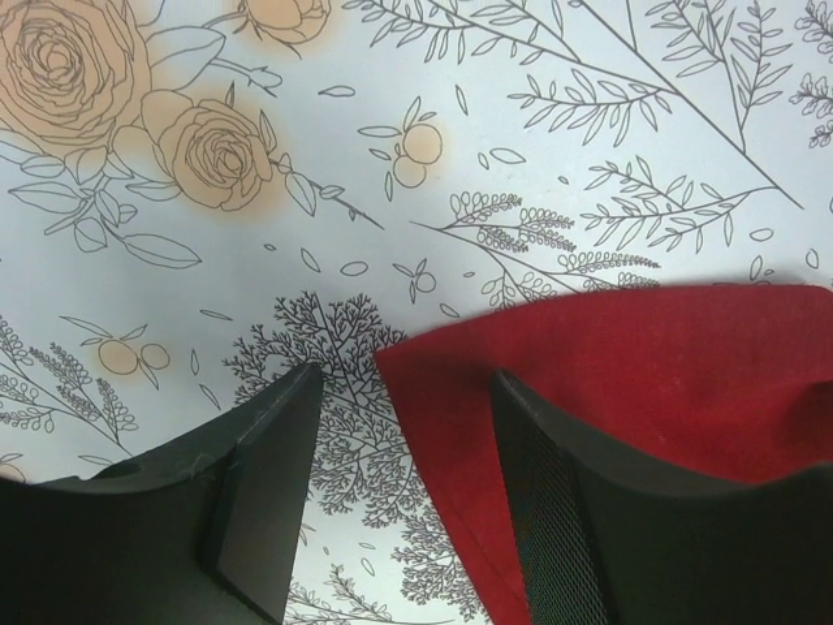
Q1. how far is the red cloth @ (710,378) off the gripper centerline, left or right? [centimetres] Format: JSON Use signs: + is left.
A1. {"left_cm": -9.1}

